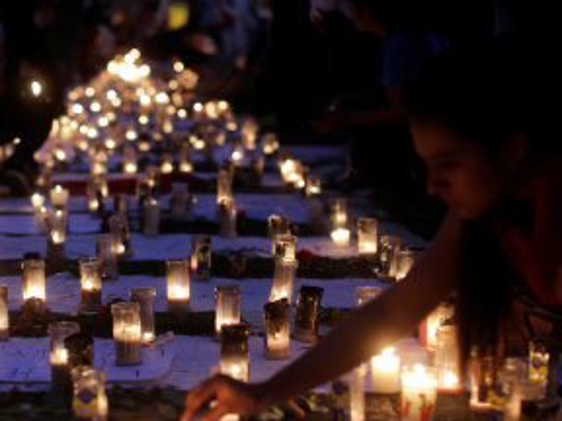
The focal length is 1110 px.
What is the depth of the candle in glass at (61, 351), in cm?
382.6
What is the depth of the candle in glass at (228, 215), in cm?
663.3
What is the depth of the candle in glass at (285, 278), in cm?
491.0
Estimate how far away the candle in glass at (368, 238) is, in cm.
602.3
